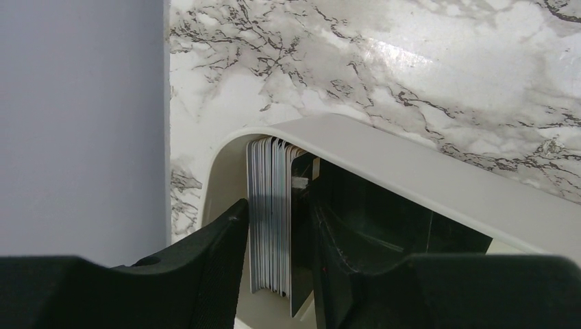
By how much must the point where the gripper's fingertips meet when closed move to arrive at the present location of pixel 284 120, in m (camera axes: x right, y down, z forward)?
(0.002, -0.050, 0.048)

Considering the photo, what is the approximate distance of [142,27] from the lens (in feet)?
0.801

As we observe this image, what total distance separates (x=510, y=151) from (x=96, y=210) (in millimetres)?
305

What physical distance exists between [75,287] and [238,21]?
195 millimetres

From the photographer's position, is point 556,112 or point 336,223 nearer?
point 336,223

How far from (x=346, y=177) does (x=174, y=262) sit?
0.120 metres

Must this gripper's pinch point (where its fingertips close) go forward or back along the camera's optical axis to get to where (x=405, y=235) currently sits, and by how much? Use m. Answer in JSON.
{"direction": "forward", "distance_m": 0.021}

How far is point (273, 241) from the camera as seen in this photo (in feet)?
0.463

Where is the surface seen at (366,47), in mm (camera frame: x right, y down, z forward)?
(41, -67, 164)

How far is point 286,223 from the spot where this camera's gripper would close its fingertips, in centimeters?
1.6

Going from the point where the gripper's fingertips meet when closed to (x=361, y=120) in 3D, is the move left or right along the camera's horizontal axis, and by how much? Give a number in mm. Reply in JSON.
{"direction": "right", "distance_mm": 47}

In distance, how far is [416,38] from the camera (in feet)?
0.498

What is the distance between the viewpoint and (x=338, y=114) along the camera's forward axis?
0.592 ft

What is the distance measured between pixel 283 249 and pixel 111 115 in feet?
0.653

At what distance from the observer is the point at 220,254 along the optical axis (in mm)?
85

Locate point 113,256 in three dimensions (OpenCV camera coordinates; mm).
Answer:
(-175, 86, 287)

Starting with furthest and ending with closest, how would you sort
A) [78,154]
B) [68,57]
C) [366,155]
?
[78,154] → [68,57] → [366,155]

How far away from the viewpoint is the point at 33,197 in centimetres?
21.2

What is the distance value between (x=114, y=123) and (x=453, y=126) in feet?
0.834

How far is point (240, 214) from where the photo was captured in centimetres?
11.9

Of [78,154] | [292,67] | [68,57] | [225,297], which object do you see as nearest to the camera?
[225,297]

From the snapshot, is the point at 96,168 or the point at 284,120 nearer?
the point at 284,120

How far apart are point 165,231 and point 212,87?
0.184 meters

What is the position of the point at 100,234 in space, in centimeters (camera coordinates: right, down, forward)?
(-17.5, 6.0, 26.7)

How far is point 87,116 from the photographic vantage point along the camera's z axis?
229 millimetres

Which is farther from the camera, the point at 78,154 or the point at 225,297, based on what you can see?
the point at 78,154

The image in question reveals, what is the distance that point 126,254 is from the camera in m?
0.297
